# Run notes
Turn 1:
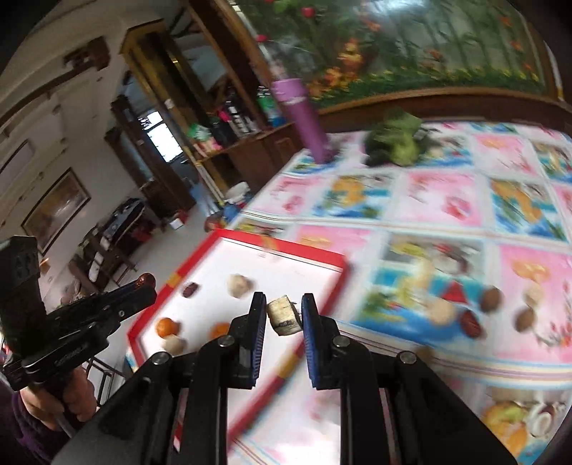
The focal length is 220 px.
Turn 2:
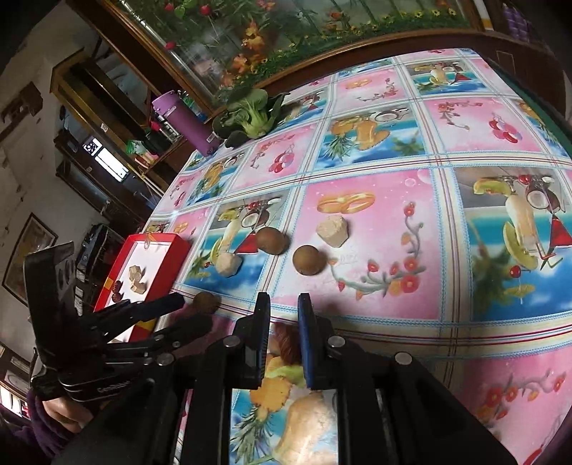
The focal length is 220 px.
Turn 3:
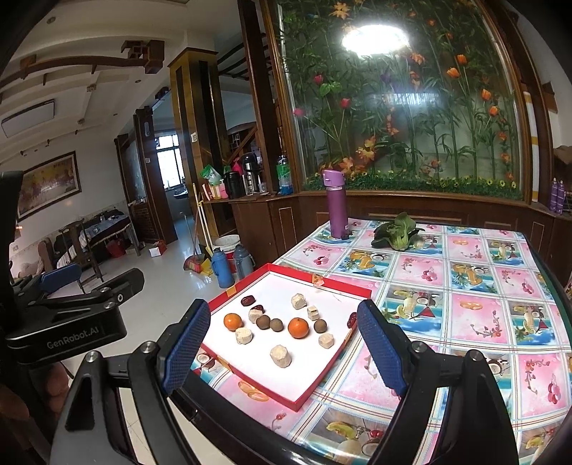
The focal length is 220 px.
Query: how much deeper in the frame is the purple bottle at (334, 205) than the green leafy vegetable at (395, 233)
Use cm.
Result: 13.8 cm
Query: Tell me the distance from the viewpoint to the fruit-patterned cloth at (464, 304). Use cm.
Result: 29.8 cm
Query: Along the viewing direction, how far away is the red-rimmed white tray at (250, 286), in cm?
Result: 47.8 cm
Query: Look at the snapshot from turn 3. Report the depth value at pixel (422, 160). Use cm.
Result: 113.4 cm
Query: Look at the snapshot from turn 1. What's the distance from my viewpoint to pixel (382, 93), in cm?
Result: 89.6 cm
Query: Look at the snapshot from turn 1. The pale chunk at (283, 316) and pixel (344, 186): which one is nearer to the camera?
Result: the pale chunk at (283, 316)
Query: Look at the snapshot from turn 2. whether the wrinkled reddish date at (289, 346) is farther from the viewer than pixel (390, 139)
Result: no
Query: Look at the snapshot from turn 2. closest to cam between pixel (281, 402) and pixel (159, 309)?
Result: pixel (281, 402)
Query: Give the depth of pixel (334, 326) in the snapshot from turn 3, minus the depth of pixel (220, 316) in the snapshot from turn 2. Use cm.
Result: 15.8 cm
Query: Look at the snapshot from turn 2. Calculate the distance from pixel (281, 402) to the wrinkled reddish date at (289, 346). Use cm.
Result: 4.0 cm
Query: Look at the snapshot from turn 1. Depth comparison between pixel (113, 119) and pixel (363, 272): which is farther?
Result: pixel (113, 119)
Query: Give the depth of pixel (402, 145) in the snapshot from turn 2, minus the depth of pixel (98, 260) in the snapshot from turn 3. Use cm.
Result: -265.0 cm
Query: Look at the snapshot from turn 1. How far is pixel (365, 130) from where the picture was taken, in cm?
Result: 52.6 cm
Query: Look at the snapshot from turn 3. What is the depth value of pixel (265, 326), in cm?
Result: 34.7 cm
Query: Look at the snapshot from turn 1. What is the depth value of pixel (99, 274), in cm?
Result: 257.1 cm
